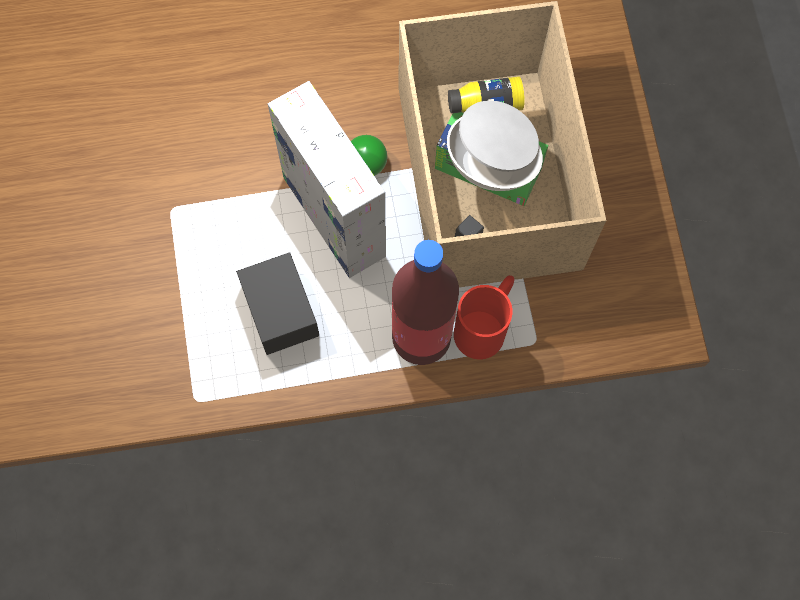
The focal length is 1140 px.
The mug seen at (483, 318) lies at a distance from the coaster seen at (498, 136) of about 0.23 metres.
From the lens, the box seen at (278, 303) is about 1.42 metres away.
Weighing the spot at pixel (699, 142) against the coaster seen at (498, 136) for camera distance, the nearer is the coaster seen at (498, 136).
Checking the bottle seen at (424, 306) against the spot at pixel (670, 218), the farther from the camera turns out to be the spot at pixel (670, 218).
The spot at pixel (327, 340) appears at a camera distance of 1.47 metres.
